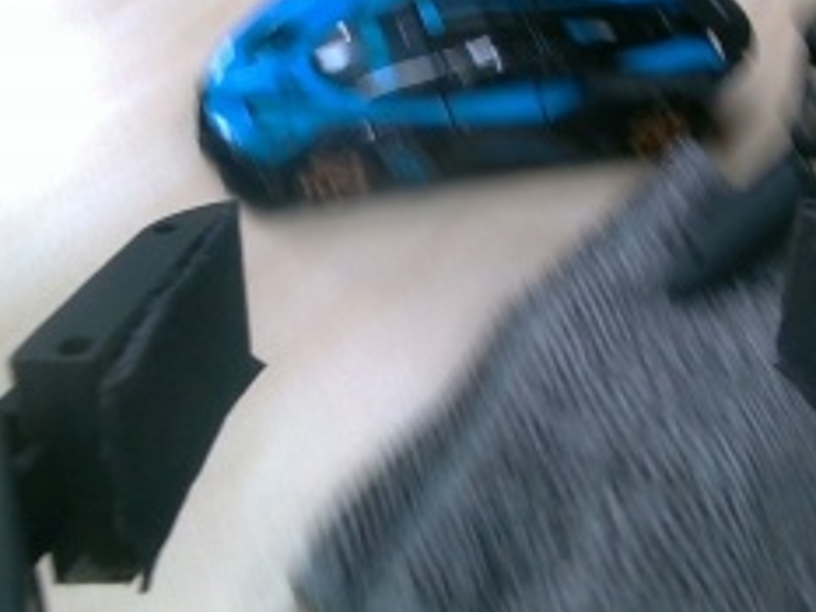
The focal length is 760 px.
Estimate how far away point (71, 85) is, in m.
0.226
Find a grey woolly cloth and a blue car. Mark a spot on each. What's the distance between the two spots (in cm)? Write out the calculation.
Grey woolly cloth: pixel (625, 484), depth ≈ 13.3 cm
Blue car: pixel (386, 85), depth ≈ 19.7 cm
Offset in the image plane ≈ 9.2 cm
Depth offset = 19.7 − 13.3 = 6.4 cm
Total distance = √(offset in the image plane² + depth offset²) = √(9.2² + 6.4²) = 11.2 cm
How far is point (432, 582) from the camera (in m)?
0.113
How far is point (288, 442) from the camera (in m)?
0.159
